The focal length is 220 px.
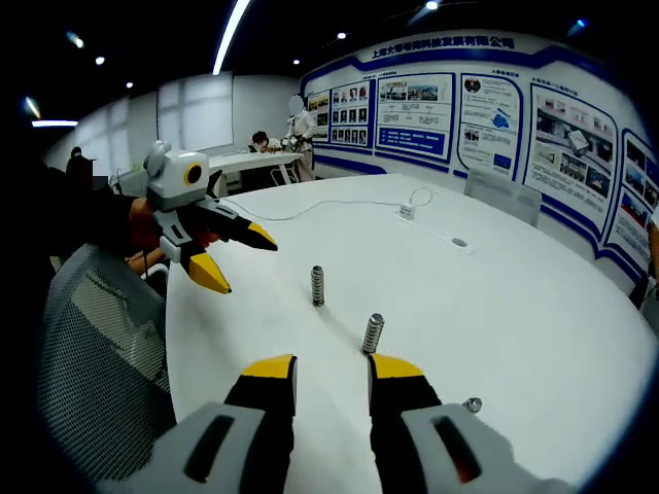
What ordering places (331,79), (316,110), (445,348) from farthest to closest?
(316,110) > (331,79) > (445,348)

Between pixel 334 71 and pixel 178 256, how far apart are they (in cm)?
418.3

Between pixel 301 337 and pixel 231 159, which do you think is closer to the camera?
pixel 301 337

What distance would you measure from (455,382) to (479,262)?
0.299m

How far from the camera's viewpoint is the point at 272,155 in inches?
84.48

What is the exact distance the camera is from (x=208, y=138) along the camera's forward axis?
334.7 cm

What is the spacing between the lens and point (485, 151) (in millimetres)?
1542

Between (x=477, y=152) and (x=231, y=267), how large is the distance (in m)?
2.287

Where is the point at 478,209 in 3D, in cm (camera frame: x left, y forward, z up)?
(-59.3, 73.4, 18.3)

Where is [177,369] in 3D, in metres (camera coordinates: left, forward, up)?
(0.179, 0.174, -0.133)

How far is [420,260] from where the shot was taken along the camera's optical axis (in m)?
0.390

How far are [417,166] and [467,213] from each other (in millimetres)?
1951

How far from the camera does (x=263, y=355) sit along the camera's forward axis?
0.699 feet

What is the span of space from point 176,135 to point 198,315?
461.3 cm

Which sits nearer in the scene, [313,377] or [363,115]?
[313,377]

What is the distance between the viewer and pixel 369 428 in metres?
0.146

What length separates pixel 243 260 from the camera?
0.375 m

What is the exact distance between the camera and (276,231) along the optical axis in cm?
48.3

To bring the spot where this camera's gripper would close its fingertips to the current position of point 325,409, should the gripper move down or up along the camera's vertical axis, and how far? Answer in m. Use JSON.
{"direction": "down", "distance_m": 0.083}

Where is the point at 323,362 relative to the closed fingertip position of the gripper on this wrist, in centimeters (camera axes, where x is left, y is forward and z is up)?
(1.5, 8.5, -5.4)

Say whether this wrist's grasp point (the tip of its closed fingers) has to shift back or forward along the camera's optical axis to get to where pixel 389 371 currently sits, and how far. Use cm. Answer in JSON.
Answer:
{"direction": "back", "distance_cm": 4.2}

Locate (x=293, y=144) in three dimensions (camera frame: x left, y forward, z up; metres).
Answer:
(0.474, 2.324, 1.307)

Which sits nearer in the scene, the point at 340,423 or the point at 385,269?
the point at 340,423

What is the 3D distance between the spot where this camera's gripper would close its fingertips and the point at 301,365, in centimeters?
10.6

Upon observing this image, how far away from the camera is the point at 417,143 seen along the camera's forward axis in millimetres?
2185

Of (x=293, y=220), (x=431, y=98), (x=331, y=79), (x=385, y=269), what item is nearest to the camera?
(x=385, y=269)

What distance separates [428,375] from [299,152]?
8.558 feet
